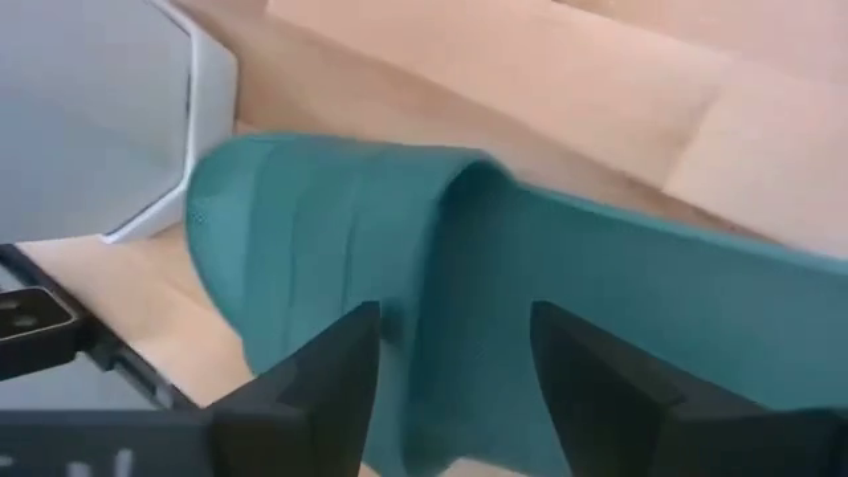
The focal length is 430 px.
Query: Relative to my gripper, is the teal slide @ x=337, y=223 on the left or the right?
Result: Left
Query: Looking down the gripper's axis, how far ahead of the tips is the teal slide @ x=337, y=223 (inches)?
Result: About 1.2 in
